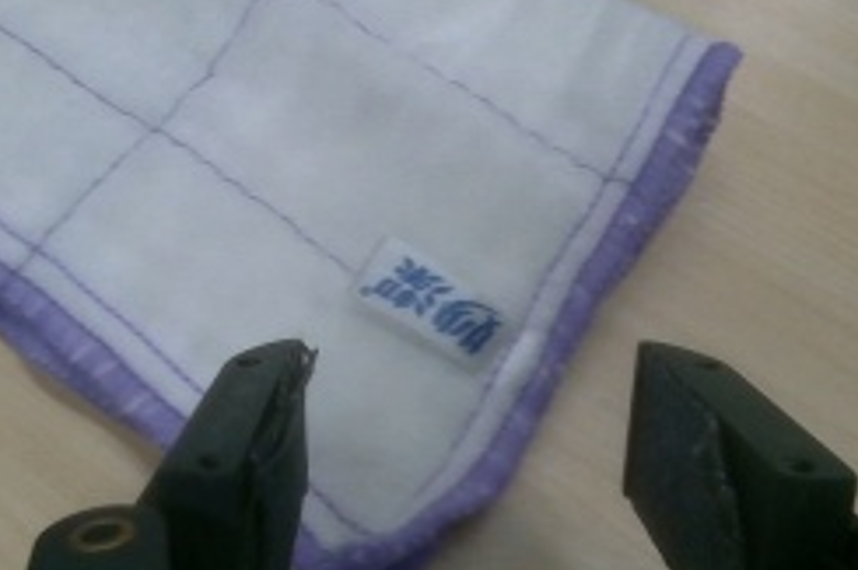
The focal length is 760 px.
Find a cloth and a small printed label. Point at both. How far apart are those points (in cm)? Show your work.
Cloth: at (194, 141), depth ≈ 15.8 cm
Small printed label: at (411, 288), depth ≈ 14.7 cm
Difference across the image ≈ 5.5 cm
Depth difference = 15.8 - 14.7 = 1.1 cm
Total distance = sqrt(difference across the image^2 + depth difference^2) = sqrt(5.5^2 + 1.1^2) = 5.6 cm
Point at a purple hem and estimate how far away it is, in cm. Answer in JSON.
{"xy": [369, 568], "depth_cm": 12.4}
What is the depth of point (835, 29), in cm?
17.8
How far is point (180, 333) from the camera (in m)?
0.14
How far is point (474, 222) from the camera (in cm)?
15.3
